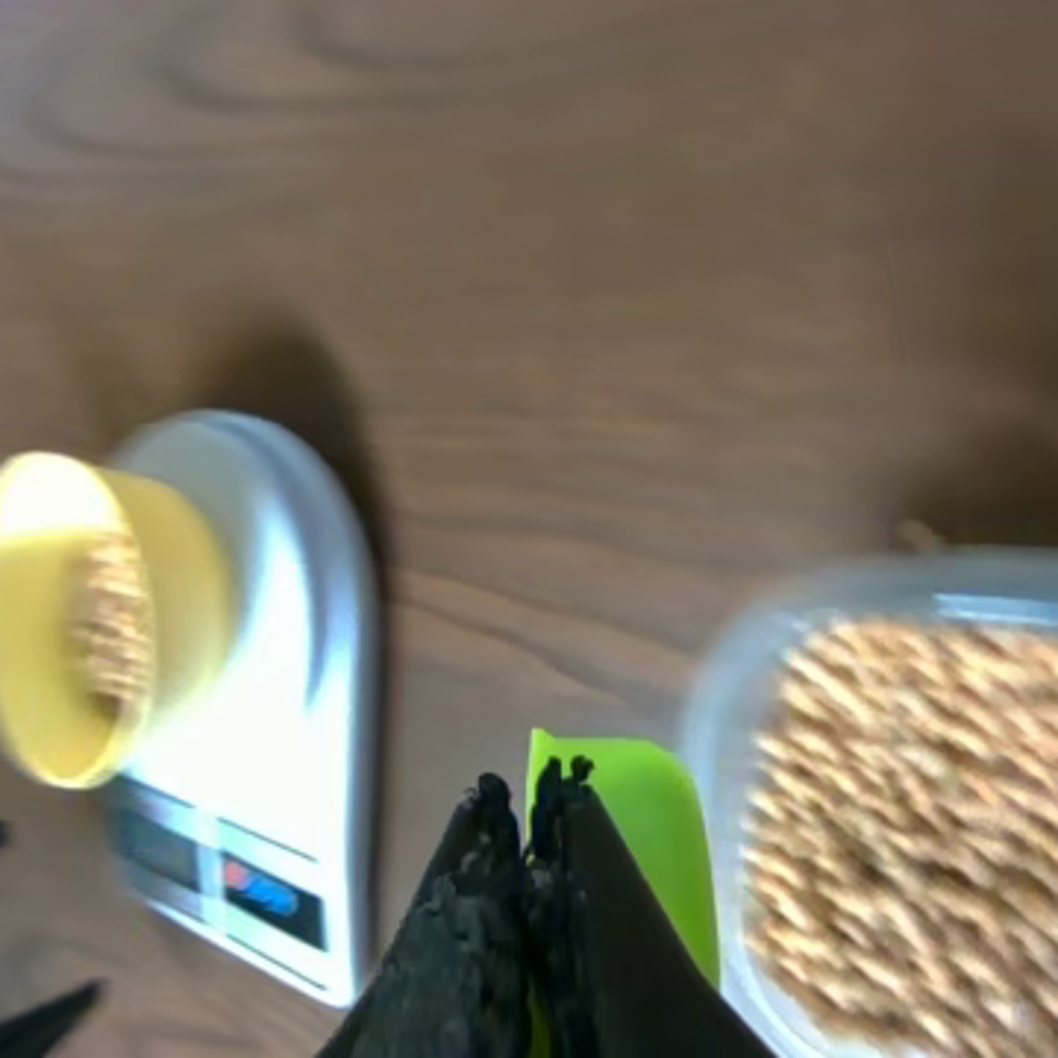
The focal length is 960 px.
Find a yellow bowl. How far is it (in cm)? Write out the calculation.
Location: (54, 504)
Opposite edges: (98, 468), (98, 783)
Span in pixels = 783 − 468 = 315 px
Real span ≈ 10.8 cm
Depth = focal length × real span ÷ span in pixels = 960 × 10.8 ÷ 315 = 32.9 cm
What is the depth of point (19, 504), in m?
0.36
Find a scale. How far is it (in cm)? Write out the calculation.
Location: (245, 783)
Opposite edges: (241, 955), (246, 415)
Span in pixels = √((246 − 241)² + (955 − 415)²) = 540 px
Real span ≈ 22.0 cm
Depth = focal length × real span ÷ span in pixels = 960 × 22.0 ÷ 540 = 39.1 cm
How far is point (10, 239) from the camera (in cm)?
50.8
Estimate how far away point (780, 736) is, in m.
0.21
